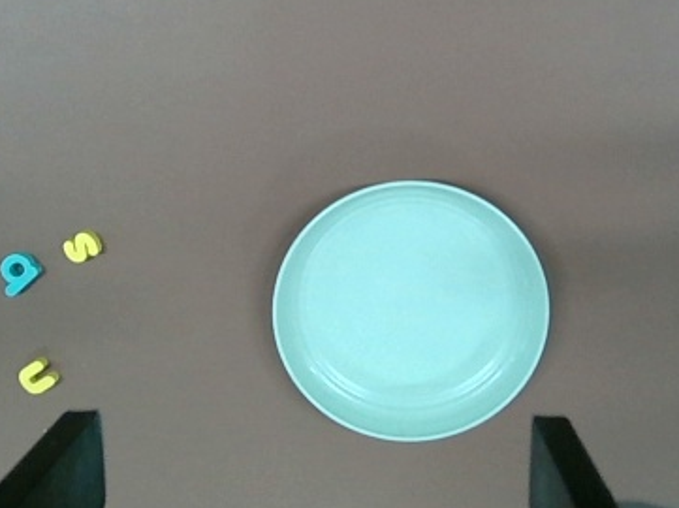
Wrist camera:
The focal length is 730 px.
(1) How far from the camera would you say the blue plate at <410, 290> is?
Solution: 21.2 inches
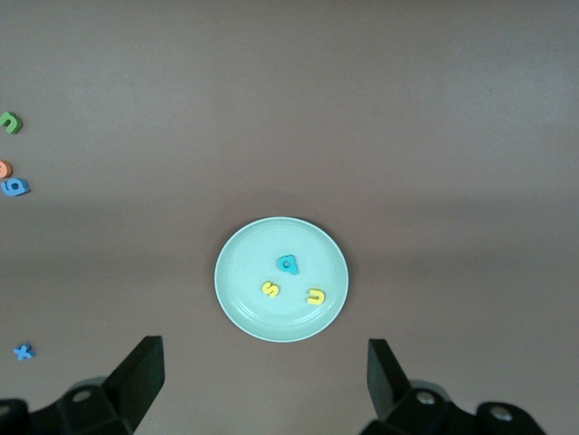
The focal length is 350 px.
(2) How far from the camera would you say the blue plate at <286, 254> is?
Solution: 20.8 inches
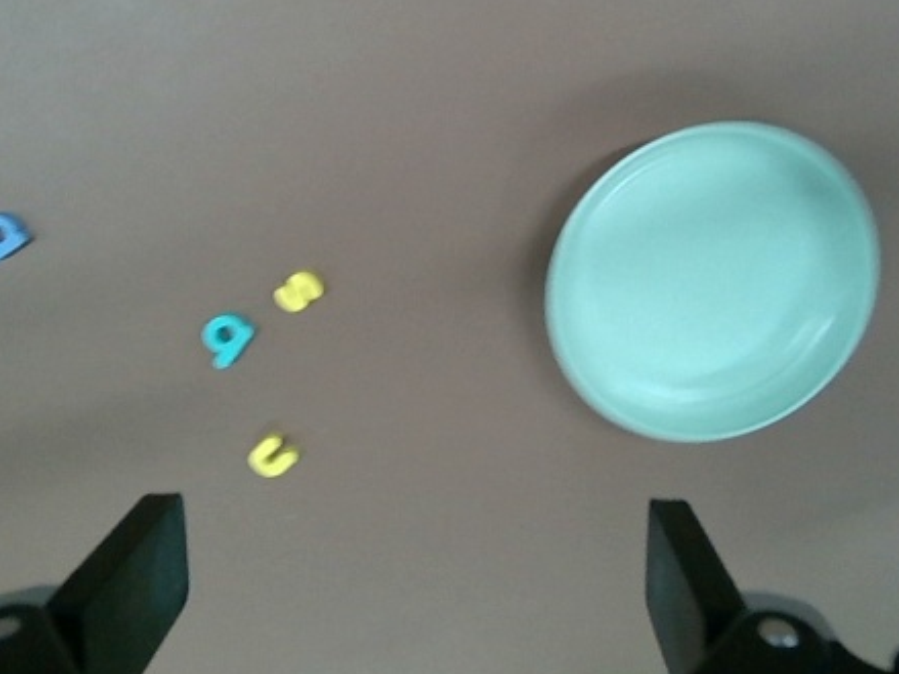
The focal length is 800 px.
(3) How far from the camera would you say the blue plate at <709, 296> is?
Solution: 19.4 inches
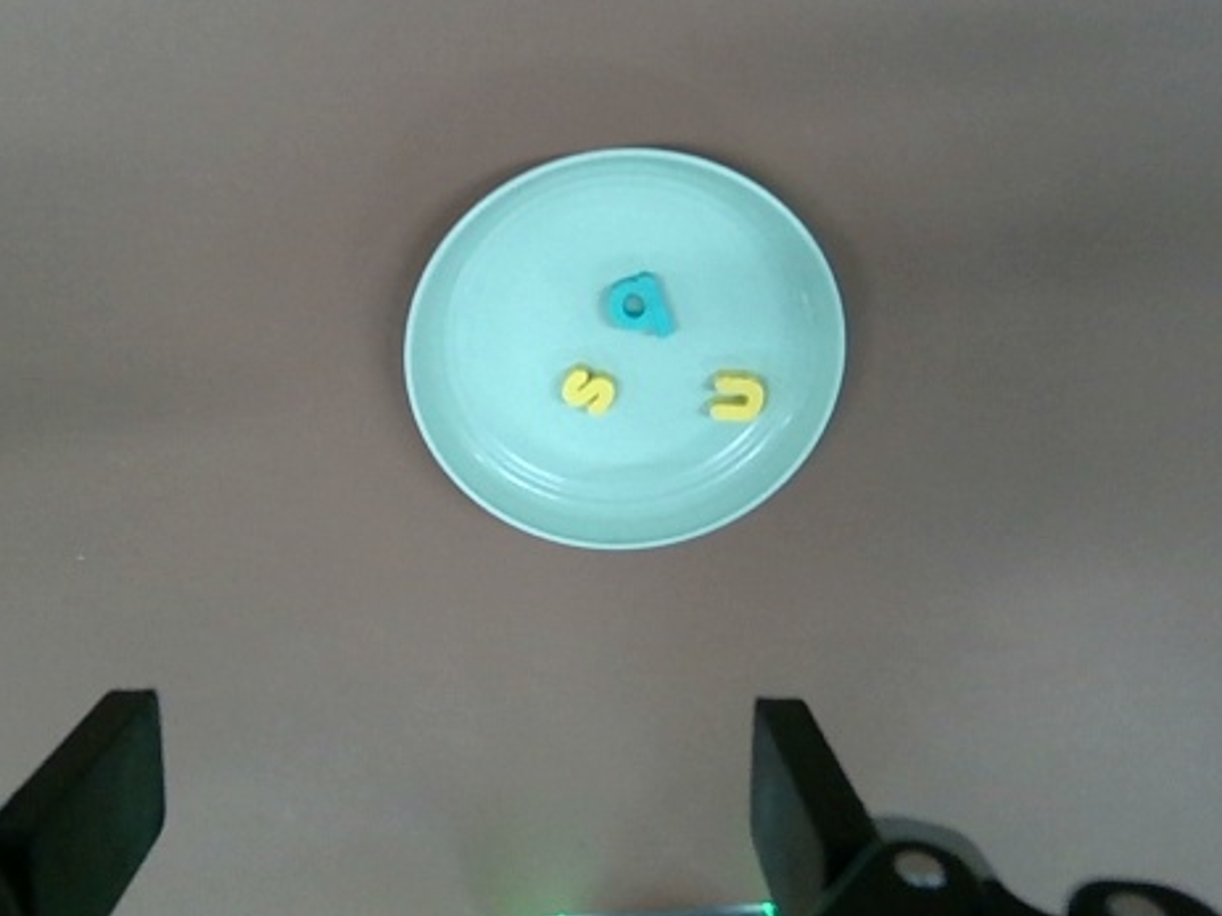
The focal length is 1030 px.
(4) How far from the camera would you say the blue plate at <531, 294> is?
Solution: 18.4 inches
